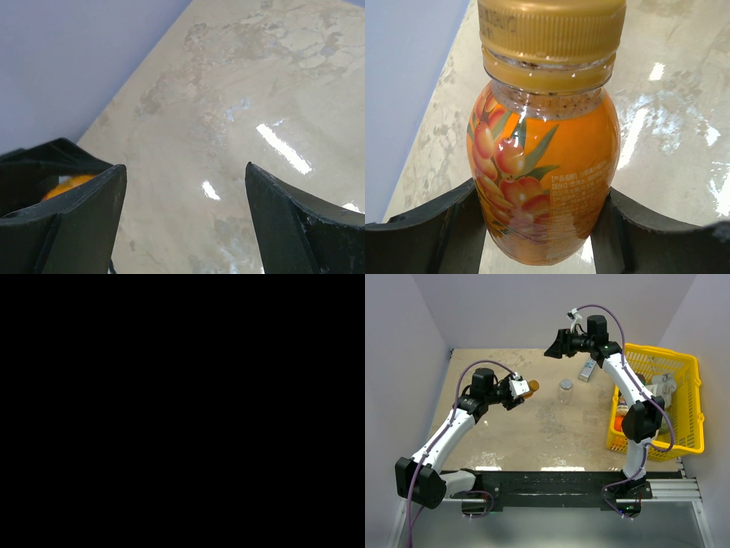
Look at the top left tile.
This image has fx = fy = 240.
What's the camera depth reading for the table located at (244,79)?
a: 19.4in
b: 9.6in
a

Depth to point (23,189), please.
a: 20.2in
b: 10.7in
b

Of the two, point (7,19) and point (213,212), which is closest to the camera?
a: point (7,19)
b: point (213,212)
b

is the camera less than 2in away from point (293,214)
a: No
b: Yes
a

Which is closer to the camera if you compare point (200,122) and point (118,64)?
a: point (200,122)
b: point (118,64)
a

